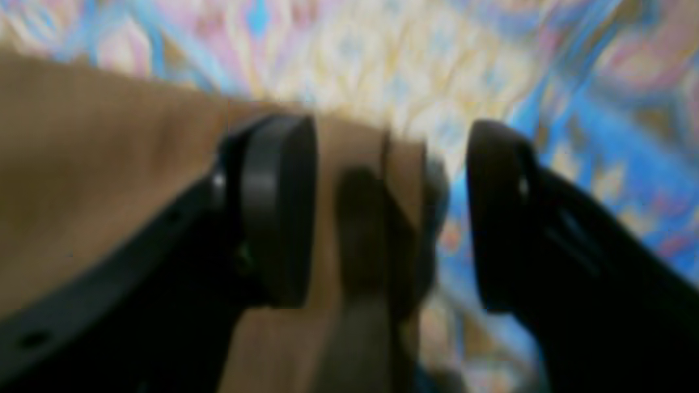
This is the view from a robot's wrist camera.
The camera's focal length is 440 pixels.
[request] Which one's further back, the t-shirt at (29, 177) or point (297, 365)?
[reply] The t-shirt at (29, 177).
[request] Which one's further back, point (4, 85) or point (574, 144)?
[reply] Point (4, 85).
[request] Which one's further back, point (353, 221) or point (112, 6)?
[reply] Point (112, 6).
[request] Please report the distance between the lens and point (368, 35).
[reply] Approx. 0.191 meters.
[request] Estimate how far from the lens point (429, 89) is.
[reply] Approx. 0.180 meters.
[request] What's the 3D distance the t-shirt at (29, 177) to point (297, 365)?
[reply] Approx. 0.134 meters.
